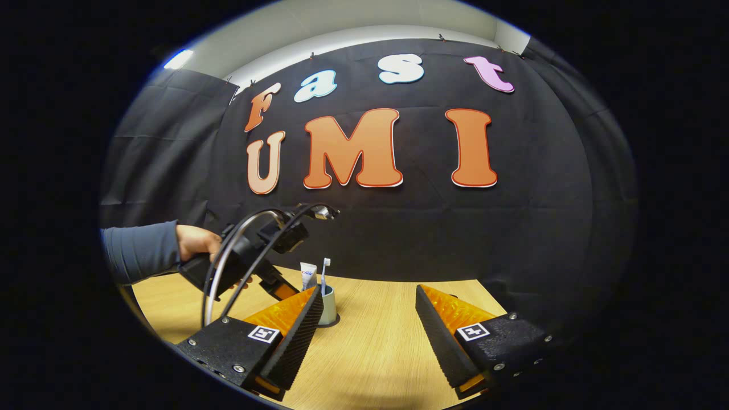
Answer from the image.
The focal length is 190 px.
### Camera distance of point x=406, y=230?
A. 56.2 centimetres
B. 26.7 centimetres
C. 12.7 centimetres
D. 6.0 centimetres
A. 56.2 centimetres

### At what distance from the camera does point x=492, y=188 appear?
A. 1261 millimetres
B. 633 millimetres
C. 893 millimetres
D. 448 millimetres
D. 448 millimetres

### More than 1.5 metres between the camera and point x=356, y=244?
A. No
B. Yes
A. No

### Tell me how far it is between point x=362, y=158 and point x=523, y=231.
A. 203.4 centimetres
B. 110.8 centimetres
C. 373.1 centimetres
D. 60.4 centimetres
D. 60.4 centimetres

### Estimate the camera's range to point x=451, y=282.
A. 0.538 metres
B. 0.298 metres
A. 0.538 metres

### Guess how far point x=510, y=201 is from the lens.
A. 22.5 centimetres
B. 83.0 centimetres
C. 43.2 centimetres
C. 43.2 centimetres

